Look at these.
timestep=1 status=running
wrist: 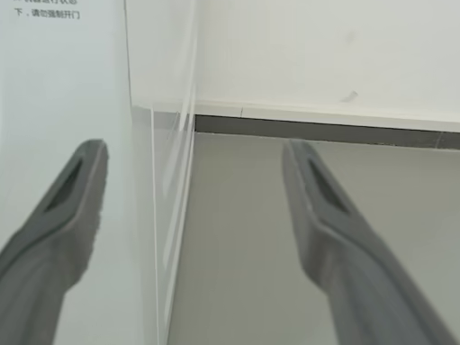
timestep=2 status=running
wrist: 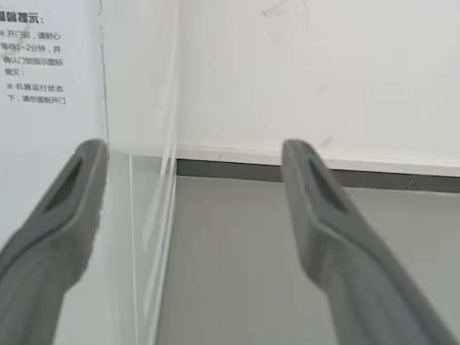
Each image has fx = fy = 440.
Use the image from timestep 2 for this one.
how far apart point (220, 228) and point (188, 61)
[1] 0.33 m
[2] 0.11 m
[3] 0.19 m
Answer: 1
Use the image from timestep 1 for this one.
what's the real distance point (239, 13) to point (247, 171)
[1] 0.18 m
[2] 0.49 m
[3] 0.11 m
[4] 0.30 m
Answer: 4
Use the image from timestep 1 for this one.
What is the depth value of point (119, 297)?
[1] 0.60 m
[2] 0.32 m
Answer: 2
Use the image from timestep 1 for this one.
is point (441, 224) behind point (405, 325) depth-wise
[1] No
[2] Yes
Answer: 2
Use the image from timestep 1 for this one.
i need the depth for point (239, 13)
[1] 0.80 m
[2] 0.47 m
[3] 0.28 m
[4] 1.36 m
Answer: 1
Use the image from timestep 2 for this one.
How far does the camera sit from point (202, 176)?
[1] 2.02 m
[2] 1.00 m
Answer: 2
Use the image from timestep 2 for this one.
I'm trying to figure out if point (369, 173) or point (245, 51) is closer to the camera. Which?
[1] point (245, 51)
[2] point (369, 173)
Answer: 1
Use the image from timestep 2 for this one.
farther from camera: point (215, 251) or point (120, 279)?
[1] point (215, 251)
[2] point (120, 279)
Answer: 1
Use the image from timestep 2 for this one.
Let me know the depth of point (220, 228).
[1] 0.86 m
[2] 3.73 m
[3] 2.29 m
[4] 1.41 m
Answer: 1
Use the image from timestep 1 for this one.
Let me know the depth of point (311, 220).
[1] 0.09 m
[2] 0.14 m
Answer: 1
